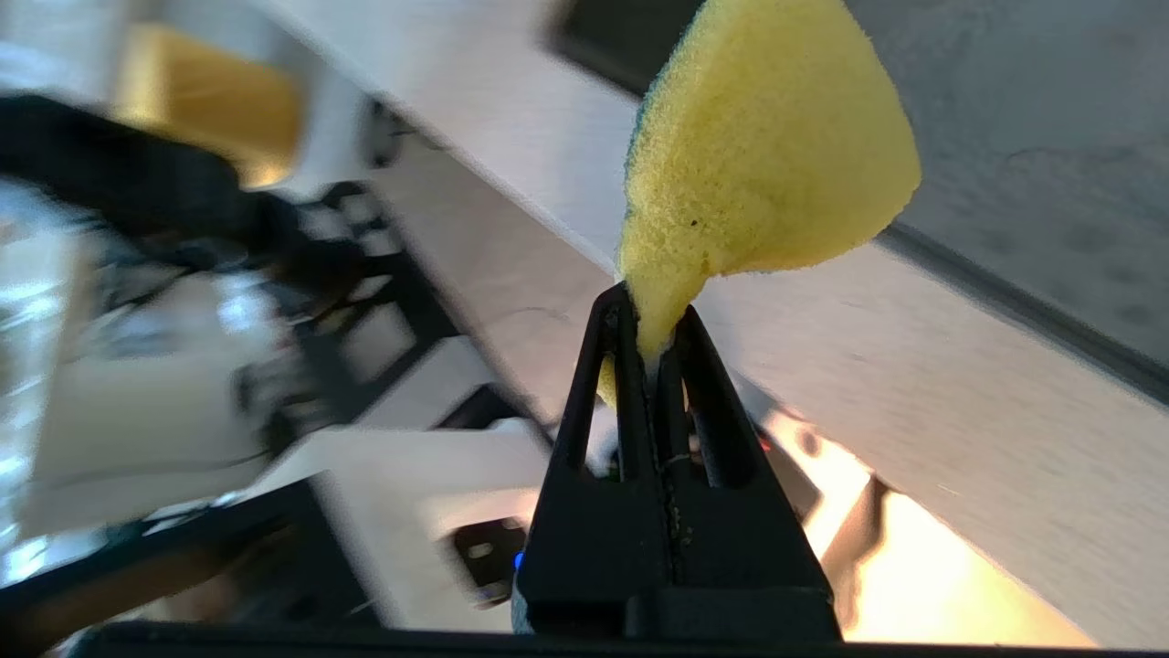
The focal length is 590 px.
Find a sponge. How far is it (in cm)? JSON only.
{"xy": [773, 170], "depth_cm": 10.2}
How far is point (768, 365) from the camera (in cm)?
33.5
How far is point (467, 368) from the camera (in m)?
0.486
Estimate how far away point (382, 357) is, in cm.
52.1
